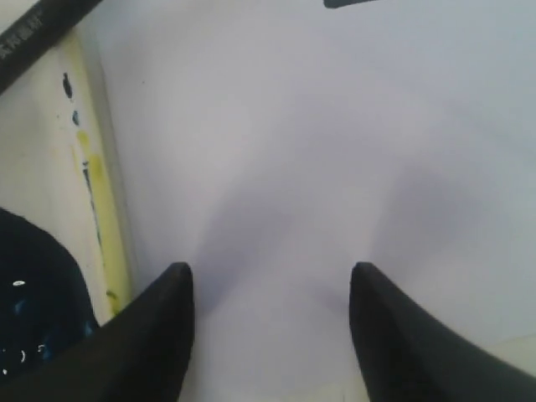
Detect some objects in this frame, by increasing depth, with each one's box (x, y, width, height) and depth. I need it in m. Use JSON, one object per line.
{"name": "black plastic part", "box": [0, 0, 102, 95], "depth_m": 0.120}
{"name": "dark blue round object", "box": [0, 209, 99, 175], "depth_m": 0.124}
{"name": "white paper sheet", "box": [97, 0, 439, 401], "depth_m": 0.139}

